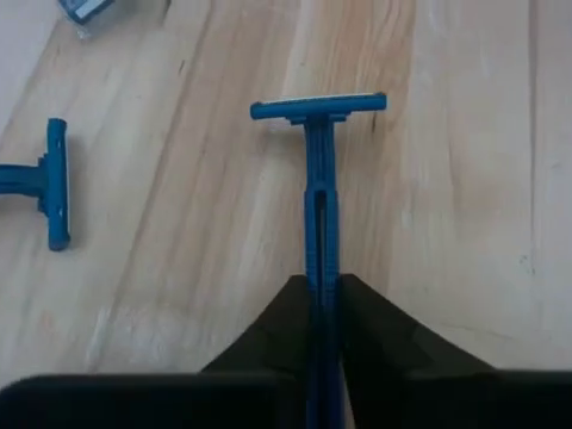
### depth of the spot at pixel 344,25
12.9 cm

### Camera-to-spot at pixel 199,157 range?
11.4 cm

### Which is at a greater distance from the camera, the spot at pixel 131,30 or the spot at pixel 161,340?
the spot at pixel 131,30

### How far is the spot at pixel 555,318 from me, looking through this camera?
10.3 cm

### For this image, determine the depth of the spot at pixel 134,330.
9.9 cm

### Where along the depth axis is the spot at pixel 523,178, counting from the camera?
11.5 cm

